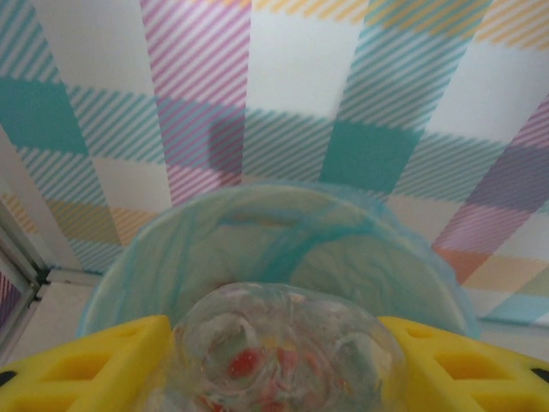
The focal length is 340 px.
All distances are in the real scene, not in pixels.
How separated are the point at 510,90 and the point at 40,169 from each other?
0.505m

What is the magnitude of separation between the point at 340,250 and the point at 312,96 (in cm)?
14.9

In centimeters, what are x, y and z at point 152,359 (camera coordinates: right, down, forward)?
(-2.8, 3.6, 7.9)

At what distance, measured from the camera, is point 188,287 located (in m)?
0.320

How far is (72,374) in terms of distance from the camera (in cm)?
7.0

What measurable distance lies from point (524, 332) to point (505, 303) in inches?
3.22

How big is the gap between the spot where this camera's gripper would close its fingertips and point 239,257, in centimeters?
26.4

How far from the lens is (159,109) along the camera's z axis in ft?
1.087

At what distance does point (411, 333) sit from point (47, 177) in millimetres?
461

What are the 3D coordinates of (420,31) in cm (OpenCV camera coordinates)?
(11.8, -13.8, 26.1)

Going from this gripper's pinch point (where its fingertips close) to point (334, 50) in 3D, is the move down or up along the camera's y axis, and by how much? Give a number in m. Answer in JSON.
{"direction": "up", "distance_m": 0.165}

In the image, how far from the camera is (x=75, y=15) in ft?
0.893

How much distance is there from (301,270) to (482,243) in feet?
0.844

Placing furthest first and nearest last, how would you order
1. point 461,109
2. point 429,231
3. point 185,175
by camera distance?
point 429,231 → point 185,175 → point 461,109

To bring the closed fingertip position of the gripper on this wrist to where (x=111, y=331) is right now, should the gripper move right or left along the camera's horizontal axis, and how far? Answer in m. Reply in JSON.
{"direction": "left", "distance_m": 0.039}

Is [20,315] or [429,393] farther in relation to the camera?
[20,315]

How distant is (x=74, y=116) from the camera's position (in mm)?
345

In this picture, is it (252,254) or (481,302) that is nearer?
(252,254)

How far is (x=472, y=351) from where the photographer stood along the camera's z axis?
70mm

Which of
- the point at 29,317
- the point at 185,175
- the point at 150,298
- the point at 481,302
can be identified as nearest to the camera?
the point at 150,298

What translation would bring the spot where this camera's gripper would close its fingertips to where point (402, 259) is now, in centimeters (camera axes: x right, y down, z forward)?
(10.8, 0.8, 18.3)

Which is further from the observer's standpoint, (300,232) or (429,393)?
(300,232)

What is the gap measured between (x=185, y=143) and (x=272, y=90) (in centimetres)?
11.3

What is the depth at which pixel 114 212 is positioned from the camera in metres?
0.455

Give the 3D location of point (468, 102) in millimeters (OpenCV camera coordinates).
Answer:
(180, -94, 302)

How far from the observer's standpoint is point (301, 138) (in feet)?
1.132

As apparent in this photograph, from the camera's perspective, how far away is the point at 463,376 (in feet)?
0.230
